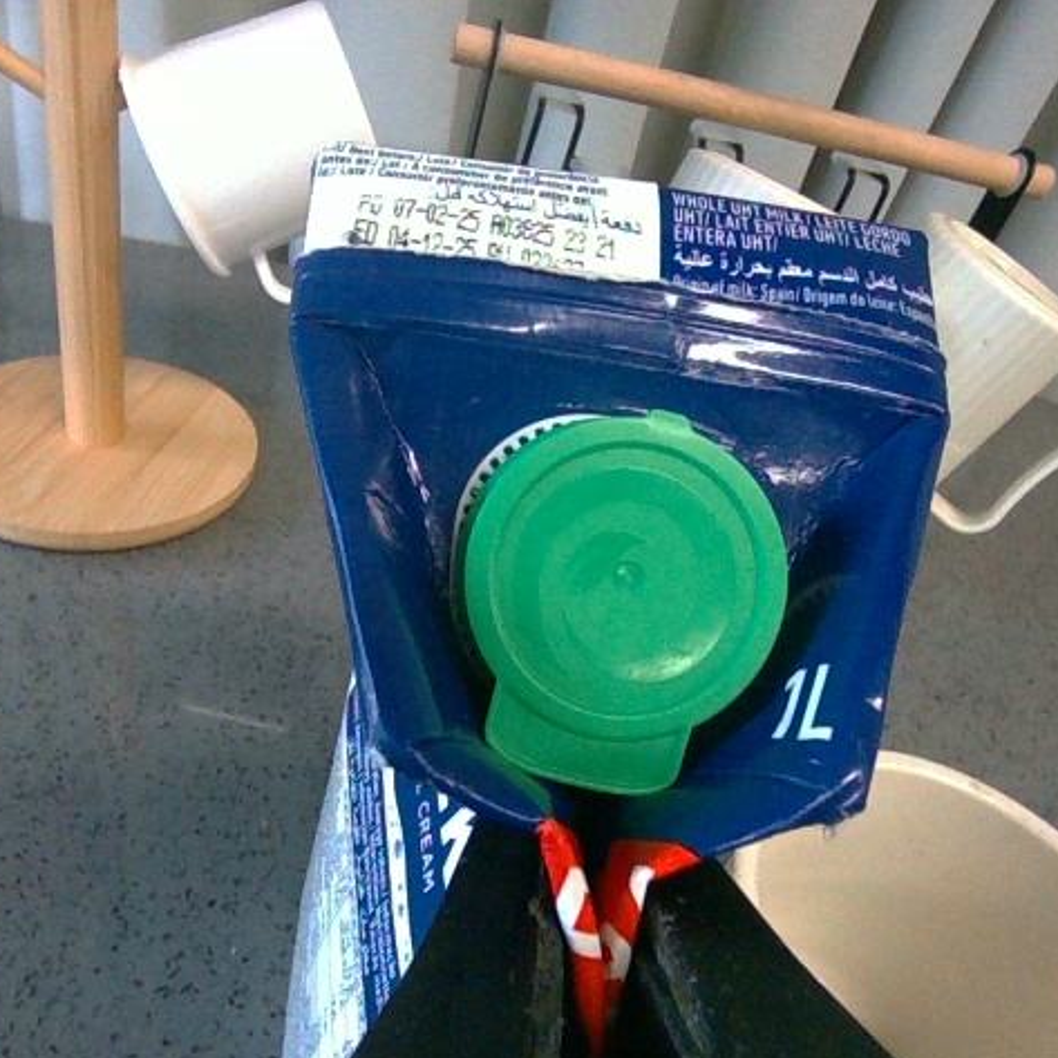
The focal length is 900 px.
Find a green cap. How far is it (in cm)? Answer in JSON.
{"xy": [622, 589], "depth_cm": 7.8}
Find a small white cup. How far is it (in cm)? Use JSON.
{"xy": [233, 133], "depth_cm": 26.9}
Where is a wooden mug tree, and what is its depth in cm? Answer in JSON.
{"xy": [90, 426], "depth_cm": 34.5}
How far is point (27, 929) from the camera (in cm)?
21.4
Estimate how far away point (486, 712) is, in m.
0.080
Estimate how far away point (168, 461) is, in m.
0.353
